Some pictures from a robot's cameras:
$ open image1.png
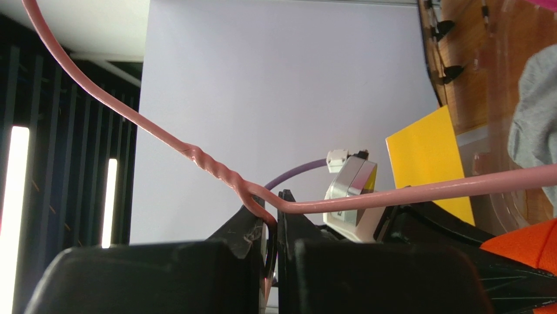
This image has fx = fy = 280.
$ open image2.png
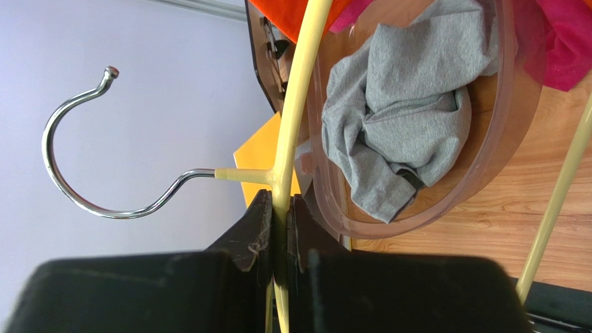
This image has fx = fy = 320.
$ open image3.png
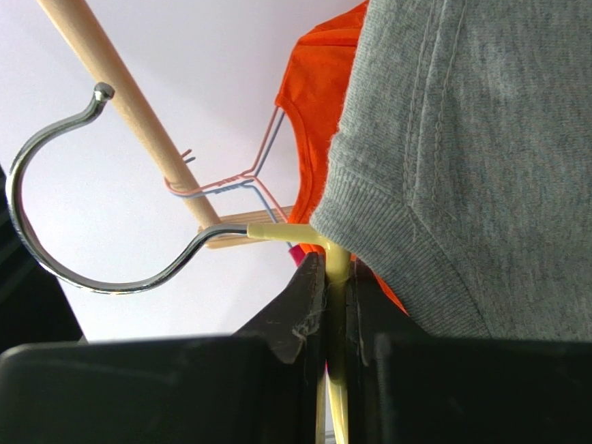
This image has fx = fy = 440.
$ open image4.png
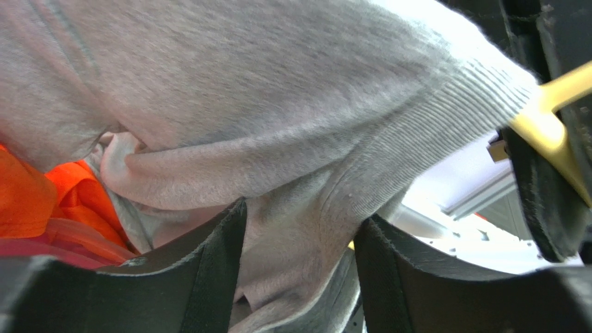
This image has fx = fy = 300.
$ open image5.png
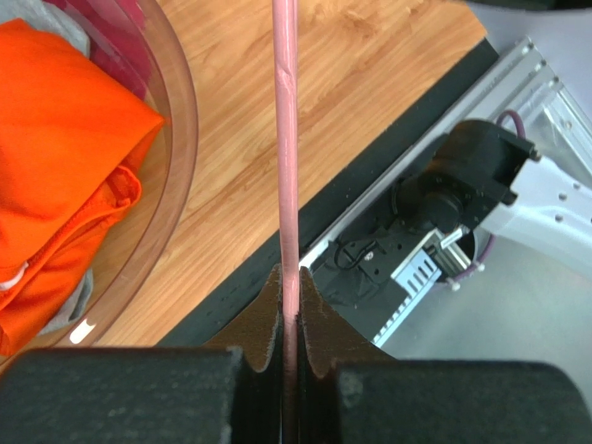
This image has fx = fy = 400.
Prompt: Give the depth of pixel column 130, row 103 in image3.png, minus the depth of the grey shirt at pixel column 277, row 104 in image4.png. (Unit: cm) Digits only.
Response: 32.2

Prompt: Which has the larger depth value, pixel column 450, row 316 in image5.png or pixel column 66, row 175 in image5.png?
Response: pixel column 450, row 316 in image5.png

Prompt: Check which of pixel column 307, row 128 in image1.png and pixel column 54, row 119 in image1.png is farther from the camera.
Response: pixel column 54, row 119 in image1.png

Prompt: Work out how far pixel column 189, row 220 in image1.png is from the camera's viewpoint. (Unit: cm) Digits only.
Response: 90.5

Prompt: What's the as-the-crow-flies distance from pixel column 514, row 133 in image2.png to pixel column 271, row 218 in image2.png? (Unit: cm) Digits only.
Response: 26.9

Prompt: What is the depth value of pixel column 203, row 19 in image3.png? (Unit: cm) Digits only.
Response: 65.6

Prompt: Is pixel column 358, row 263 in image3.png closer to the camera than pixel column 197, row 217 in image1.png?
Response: yes

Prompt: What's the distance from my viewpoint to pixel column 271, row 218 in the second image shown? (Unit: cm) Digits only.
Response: 10.6

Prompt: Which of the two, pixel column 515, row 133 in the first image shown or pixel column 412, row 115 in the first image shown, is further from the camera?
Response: pixel column 412, row 115 in the first image shown

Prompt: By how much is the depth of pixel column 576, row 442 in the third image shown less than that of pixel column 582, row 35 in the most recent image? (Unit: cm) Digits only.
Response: 47.7

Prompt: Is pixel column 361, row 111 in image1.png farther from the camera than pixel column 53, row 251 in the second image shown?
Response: yes

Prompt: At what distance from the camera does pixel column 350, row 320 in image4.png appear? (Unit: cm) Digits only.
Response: 46.7

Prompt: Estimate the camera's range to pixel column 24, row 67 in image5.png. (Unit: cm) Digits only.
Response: 27.6

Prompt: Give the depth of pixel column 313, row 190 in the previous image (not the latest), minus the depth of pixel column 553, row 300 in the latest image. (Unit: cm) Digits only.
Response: -38.5

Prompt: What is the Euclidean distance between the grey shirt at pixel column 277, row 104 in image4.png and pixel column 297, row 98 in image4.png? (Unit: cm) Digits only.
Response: 0.8

